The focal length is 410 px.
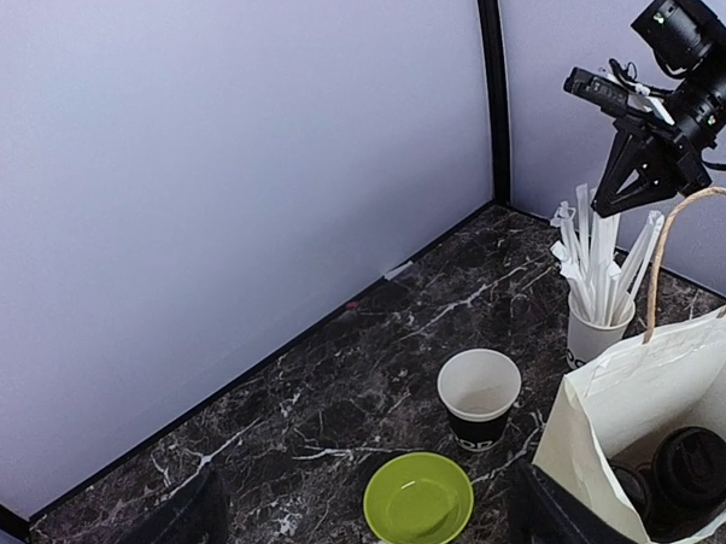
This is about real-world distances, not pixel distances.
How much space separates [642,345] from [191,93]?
0.520m

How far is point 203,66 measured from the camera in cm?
43.7

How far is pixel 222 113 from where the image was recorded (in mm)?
479

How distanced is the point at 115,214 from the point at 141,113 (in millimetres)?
124

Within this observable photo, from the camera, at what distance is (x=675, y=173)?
11.06 inches

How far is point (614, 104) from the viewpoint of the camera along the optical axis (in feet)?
0.888

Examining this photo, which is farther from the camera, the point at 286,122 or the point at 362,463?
the point at 286,122

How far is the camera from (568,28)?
1.960ft

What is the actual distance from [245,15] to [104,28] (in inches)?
7.03

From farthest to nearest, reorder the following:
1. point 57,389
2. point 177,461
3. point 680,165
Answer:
point 177,461, point 57,389, point 680,165

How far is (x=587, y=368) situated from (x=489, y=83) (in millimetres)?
720

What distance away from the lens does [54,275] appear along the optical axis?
0.409 meters

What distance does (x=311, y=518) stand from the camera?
1.403ft

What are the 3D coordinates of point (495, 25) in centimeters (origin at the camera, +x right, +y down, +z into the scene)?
(26.2, -48.7, 69.3)

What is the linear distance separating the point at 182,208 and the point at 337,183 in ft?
0.799

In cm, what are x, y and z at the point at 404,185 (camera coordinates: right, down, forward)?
(7.4, -15.5, 72.6)

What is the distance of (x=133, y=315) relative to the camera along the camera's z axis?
0.495 m

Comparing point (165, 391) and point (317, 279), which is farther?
point (317, 279)

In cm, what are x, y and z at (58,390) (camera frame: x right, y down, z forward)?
(-42.2, 16.3, 44.9)

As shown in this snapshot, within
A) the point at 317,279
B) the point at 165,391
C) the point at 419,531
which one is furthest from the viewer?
the point at 317,279

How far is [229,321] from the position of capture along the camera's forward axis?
59.8cm

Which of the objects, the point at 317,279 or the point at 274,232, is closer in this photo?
the point at 274,232

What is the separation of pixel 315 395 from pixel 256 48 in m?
0.482
